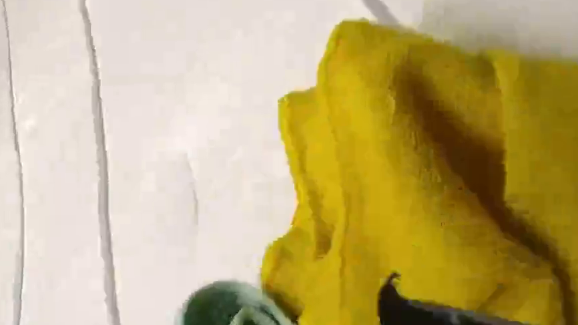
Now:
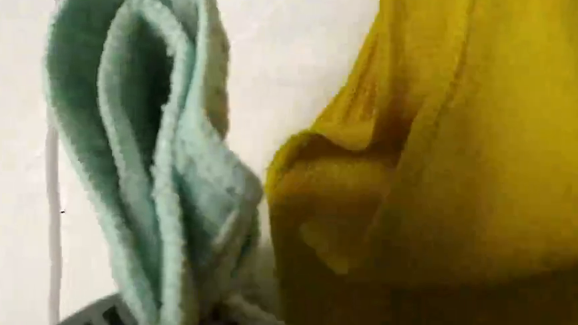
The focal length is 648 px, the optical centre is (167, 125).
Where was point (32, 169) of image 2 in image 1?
[97, 304]
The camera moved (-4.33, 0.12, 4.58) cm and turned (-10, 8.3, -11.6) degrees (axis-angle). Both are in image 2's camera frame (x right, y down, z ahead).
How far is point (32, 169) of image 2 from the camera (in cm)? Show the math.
Same point in image 1: (97, 304)
Lens distortion: small
With the camera's turn undone = (97, 304) rotated by (10, -8.3, 11.6) degrees = (-20, 164)
Disparity in x = -20 - 32 = -52 px
Pixels from centre = -20 - 167 = -187 px
Depth = (focal length × move right - pixels from centre × move ahead) / disparity = (648 × (-4.33) - (-187) × 4.58) / (-52) = (-2805.84 - (-856.46)) / (-52) = -1949.38 / (-52) = 37.5 cm
